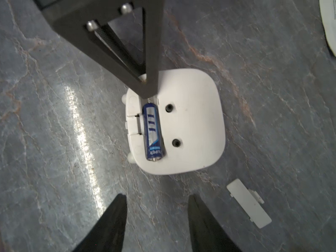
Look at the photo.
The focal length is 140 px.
I'd like the distance from the camera to the battery at <153, 131>. (in mm) Roughly is fine. approximately 121 millimeters
Camera-wise, the cover at <248, 203> or the alarm at <189, 122>, which is closer? the alarm
how wide the battery at <153, 131> is? (in mm) Roughly is fine. approximately 13 millimeters
